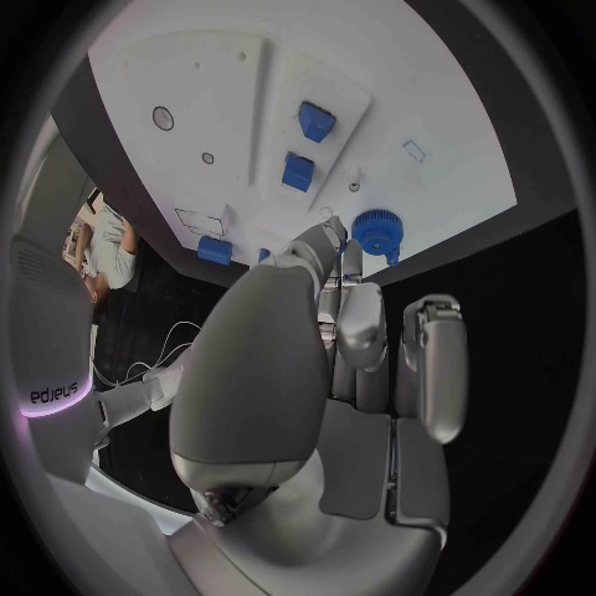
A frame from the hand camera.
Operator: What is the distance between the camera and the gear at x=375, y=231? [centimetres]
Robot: Its depth is about 16.3 centimetres.
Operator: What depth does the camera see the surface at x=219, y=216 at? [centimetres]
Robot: 18.3 centimetres or so.
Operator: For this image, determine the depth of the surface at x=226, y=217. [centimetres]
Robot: I'd estimate 20.6 centimetres.
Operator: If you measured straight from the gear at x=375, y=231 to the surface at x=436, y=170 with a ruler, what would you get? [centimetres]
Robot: I get 8.0 centimetres.
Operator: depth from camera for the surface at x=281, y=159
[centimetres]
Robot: Estimated at 11.8 centimetres.
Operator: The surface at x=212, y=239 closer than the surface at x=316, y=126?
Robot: No.
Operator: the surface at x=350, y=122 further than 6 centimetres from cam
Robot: Yes.
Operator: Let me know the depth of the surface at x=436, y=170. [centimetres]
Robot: 9.4 centimetres.
